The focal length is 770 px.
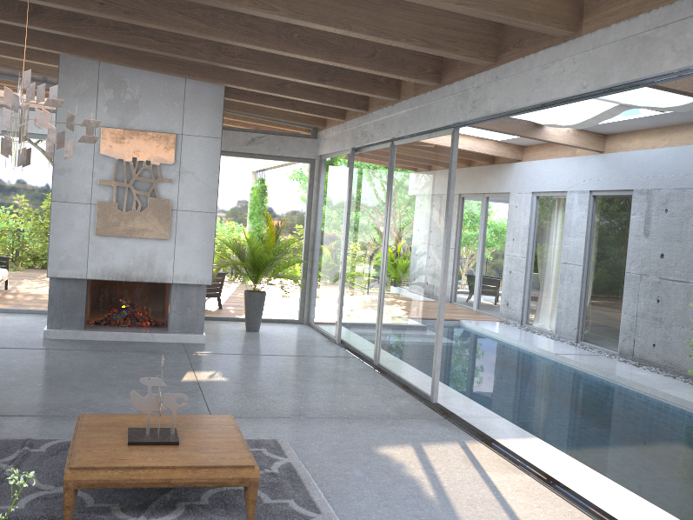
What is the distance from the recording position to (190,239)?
390 inches

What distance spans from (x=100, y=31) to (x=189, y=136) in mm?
2240

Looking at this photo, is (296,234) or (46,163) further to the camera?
(296,234)

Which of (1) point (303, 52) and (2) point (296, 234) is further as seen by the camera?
(2) point (296, 234)

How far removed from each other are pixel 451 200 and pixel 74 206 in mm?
4797

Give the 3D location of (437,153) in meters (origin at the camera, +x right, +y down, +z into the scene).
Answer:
(0.94, -1.10, 7.95)

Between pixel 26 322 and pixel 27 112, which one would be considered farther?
pixel 26 322

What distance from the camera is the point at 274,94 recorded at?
951cm

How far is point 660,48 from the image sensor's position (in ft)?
14.7

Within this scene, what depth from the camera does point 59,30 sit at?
7.62 metres

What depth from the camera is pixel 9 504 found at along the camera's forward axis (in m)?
4.34

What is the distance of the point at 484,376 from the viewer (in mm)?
9665

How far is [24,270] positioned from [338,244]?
4714mm

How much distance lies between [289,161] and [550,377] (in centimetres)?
525

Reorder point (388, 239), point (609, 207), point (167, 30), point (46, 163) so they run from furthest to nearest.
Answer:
point (609, 207) → point (46, 163) → point (388, 239) → point (167, 30)

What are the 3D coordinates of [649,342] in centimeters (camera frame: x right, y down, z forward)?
(424, 115, 1094)

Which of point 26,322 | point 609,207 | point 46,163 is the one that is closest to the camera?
point 26,322

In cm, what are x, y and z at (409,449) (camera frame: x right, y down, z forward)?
(50, 149, 609)

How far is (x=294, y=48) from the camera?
23.3 feet

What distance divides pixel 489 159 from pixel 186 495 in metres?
12.4

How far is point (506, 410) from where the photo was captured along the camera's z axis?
7949 millimetres

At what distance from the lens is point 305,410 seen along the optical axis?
7.04 m

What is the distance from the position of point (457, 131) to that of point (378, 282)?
2592 mm
